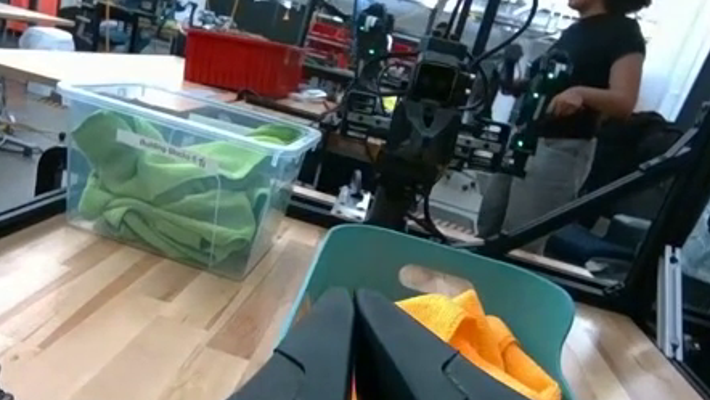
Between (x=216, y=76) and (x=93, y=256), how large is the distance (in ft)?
5.679

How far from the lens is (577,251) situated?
2.550 meters

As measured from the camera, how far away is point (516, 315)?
41.7cm

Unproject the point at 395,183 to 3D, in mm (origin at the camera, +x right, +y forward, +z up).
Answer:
(54, 724, 21)

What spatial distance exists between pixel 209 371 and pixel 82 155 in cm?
28.4

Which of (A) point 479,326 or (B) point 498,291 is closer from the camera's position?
(A) point 479,326

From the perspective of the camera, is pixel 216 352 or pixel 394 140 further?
pixel 394 140

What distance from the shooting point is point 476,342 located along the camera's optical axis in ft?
1.104

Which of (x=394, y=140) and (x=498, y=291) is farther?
(x=394, y=140)

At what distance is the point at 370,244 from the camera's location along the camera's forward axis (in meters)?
0.418

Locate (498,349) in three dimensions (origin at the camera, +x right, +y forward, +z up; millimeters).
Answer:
(95, 353, -100)

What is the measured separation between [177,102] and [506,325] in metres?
0.472

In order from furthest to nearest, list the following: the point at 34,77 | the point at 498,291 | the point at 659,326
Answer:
1. the point at 34,77
2. the point at 659,326
3. the point at 498,291

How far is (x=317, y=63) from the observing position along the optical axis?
10.607ft

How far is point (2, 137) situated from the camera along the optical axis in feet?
10.821

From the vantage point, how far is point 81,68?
5.623 ft

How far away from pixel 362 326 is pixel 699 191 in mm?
775

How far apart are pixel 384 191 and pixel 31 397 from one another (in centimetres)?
52.1

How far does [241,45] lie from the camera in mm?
2066

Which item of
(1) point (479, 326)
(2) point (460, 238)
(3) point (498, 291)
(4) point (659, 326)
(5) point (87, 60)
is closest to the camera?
(1) point (479, 326)

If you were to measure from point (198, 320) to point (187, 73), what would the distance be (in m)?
1.880

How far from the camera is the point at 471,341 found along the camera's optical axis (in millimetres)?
335

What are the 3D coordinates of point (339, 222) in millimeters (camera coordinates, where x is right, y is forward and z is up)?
(-24, 773, -34)
